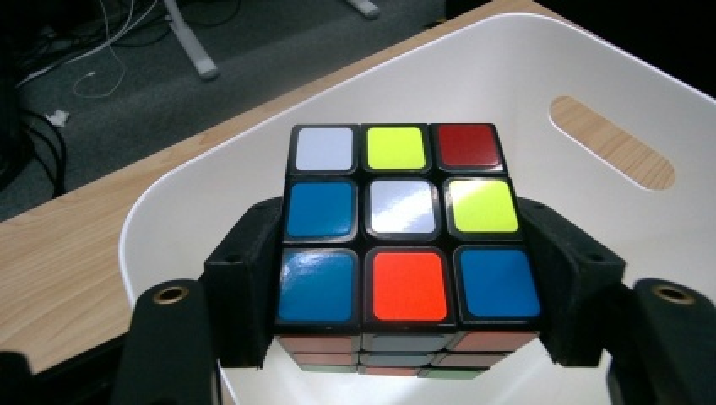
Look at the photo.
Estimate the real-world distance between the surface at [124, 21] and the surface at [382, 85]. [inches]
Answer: 75.2 inches.
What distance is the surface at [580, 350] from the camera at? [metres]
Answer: 0.064 metres.
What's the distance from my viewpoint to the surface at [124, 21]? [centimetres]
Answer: 161.2 centimetres.
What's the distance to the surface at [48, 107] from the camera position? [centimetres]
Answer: 132.8 centimetres.
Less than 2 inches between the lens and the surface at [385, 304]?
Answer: No.
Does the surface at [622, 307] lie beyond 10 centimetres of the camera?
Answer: No.
